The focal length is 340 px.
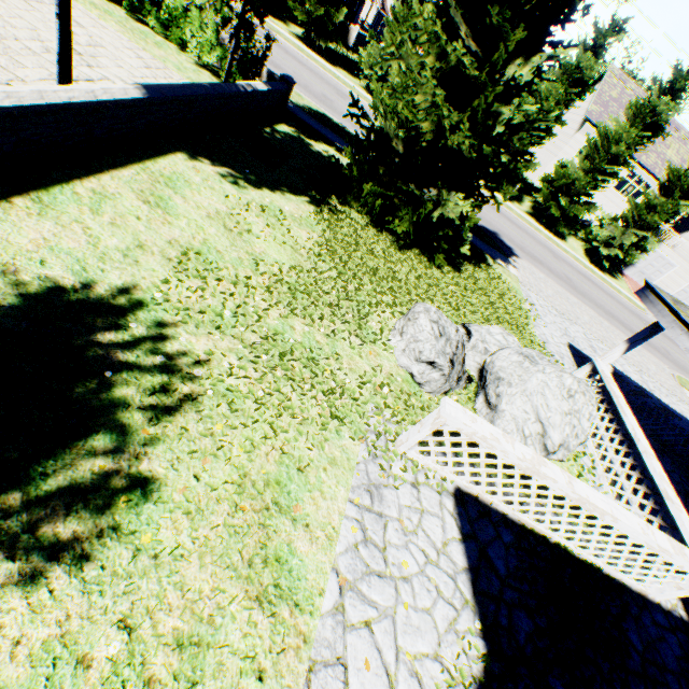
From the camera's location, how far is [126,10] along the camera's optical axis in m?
10.5

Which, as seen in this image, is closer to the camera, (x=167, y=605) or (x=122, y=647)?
(x=122, y=647)

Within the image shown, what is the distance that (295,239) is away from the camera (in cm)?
709

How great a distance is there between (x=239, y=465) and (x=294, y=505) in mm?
719

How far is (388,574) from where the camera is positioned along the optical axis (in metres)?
3.70

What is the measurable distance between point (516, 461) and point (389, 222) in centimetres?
799

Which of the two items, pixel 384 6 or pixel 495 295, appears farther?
pixel 384 6

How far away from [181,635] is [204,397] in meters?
2.09

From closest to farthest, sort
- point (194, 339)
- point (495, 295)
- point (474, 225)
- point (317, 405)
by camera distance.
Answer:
point (194, 339) < point (317, 405) < point (495, 295) < point (474, 225)

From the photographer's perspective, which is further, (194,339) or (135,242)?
(135,242)

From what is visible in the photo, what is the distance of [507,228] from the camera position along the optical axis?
19.6 m

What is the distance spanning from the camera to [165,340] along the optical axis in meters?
4.11

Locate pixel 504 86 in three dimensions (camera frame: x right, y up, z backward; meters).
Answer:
(3.92, 6.32, -8.45)

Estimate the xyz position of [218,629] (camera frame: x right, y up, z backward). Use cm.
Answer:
(-98, -221, -267)

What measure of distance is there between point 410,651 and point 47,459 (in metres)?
3.74

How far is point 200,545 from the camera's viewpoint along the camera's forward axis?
3025 mm

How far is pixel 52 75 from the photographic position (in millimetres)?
6352

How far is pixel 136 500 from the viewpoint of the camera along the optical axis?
2996 mm

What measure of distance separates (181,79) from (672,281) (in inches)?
1653

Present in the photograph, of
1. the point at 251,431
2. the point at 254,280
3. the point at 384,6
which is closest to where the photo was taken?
the point at 251,431

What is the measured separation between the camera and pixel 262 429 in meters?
4.03

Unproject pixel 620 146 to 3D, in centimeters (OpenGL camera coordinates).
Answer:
(1799, 1287, -2244)

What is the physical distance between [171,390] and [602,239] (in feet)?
108
